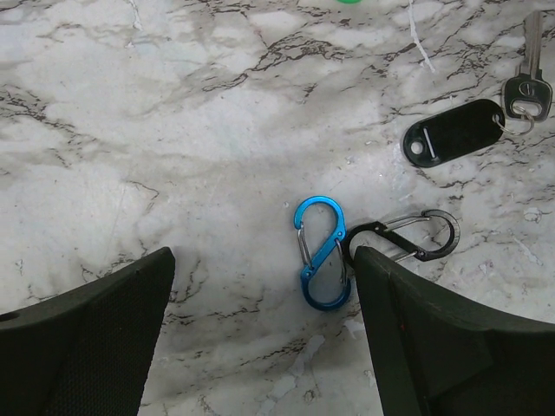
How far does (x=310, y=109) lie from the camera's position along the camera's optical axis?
15.6 cm

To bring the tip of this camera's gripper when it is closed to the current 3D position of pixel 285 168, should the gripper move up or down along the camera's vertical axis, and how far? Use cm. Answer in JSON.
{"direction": "up", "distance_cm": 3.9}

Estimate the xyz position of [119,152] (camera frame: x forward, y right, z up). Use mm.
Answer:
(152, -72, 27)

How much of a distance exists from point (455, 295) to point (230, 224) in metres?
0.10

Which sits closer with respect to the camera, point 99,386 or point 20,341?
point 20,341

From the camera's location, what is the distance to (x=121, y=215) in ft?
0.50

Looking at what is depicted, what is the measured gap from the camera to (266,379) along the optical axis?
15.5 cm

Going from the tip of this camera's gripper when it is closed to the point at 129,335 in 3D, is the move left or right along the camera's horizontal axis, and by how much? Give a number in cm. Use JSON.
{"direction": "left", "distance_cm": 3.9}

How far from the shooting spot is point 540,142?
0.16m

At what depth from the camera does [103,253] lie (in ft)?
0.50

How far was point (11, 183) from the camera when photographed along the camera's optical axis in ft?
0.49

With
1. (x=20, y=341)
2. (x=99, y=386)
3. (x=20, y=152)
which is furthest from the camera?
(x=20, y=152)

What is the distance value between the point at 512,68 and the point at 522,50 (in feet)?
0.03

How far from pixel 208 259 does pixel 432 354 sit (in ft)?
0.34

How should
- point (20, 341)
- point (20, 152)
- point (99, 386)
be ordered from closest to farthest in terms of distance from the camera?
point (20, 341) < point (99, 386) < point (20, 152)

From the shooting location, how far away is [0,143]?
5.87 inches

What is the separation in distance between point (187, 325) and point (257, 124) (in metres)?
0.10

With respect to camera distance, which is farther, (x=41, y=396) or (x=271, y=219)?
(x=271, y=219)

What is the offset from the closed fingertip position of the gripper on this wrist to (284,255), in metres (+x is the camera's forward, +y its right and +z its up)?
(0.006, 0.009, -0.001)

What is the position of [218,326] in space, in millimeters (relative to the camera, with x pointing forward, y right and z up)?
(154, -28, -52)

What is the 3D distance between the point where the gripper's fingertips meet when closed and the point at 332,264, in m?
0.03

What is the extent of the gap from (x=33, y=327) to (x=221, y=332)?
9.7 cm

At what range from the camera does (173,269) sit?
0.15m

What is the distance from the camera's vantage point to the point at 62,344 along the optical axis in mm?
71

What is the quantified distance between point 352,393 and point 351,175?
10.1cm

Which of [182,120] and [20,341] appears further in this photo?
[182,120]

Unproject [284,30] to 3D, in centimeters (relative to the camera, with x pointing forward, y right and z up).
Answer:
(15.5, 0.2, 8.3)
